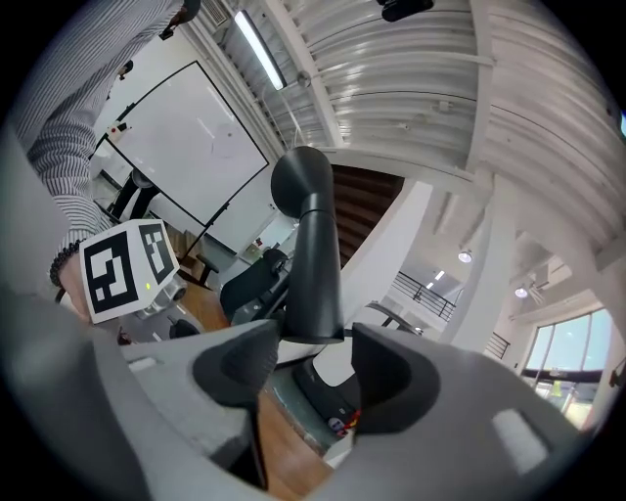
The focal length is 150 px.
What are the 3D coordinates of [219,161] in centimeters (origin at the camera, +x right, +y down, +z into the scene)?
(-82.9, -77.6, 106.9)

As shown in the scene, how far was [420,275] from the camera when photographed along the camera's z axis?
601.4 cm

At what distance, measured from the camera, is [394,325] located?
3.342 ft

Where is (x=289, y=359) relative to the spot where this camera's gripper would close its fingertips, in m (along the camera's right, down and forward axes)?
(-0.225, 0.981, 1.097)

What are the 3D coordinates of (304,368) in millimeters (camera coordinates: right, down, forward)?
(-82, 1083, 1144)

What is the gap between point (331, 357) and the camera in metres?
1.098

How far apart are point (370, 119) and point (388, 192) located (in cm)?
95.0

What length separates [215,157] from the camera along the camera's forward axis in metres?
1.025

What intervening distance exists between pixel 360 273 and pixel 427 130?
62.53 inches

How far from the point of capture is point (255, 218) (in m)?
3.556

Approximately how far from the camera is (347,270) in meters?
1.156

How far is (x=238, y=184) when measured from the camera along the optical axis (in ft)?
4.198

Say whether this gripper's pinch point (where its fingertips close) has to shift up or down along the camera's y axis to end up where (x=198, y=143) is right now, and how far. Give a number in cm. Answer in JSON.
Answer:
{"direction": "up", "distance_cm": 92.5}

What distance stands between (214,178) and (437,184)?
2.165 meters

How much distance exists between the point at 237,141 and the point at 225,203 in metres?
0.586

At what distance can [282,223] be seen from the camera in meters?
4.359

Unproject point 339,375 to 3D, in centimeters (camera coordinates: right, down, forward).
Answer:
(21.0, 100.6, 97.3)

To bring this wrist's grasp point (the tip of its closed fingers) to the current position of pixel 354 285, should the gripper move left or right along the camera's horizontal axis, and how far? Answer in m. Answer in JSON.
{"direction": "right", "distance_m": 0.386}

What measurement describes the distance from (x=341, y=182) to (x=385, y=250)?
4.776 ft

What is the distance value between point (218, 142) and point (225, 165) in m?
0.217

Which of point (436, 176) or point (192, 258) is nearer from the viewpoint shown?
point (436, 176)

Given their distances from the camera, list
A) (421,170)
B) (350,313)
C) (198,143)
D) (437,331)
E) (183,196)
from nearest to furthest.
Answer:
(198,143)
(183,196)
(421,170)
(350,313)
(437,331)

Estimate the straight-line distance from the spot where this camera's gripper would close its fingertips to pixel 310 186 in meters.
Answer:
0.128

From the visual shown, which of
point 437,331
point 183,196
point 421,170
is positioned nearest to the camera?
point 183,196

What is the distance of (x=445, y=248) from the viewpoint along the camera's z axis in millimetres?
4787

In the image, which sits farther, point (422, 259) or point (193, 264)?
point (422, 259)

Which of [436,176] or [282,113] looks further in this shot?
[282,113]
